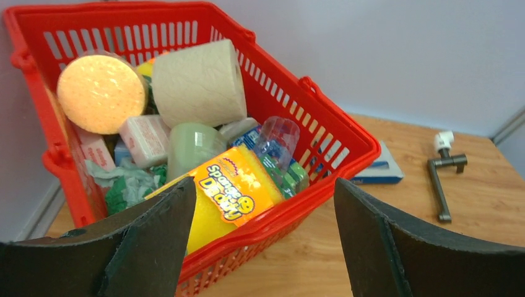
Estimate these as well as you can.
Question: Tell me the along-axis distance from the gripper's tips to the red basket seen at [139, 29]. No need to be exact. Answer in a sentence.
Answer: The red basket is 0.37m ahead.

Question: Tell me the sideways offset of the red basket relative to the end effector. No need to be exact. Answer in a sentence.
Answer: My estimate is 0.22m left.

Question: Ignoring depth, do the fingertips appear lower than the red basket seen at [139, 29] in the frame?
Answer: Yes.

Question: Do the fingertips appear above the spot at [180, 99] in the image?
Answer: No.

